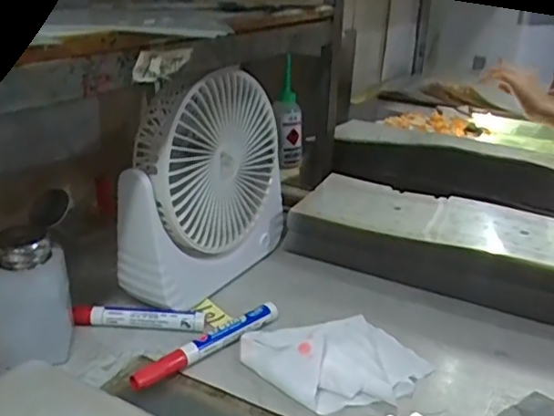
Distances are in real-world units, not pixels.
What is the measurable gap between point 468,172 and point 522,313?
0.224m

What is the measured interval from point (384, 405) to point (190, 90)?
11.18 inches

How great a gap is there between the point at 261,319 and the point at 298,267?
119 mm

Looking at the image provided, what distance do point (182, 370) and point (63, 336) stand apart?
0.100m

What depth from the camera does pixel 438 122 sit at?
52.32 inches

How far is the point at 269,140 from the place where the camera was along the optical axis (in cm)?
58.2

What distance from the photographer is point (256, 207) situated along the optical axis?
1.898ft

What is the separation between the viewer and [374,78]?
1.496 meters

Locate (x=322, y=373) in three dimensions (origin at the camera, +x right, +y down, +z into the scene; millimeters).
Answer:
(34, 126, 436)

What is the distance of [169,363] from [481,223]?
1.092 feet

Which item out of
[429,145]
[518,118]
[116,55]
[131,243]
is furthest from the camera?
[518,118]

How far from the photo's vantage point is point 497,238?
547mm

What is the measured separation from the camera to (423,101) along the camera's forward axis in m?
1.597

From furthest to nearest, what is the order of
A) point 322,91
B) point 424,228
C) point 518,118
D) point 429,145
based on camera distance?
point 518,118 → point 429,145 → point 322,91 → point 424,228

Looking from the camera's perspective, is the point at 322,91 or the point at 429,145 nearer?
the point at 322,91

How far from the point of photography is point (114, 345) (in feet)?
1.562

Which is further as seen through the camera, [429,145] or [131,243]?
[429,145]

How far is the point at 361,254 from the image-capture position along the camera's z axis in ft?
1.943

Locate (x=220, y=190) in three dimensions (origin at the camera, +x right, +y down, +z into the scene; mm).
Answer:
(-53, -16, 529)

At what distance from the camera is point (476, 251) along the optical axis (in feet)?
1.725

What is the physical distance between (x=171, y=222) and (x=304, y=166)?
1.268ft

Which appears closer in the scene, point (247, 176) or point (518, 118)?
point (247, 176)

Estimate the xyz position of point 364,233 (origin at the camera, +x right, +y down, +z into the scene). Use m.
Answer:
(0.088, 0.025, 0.576)
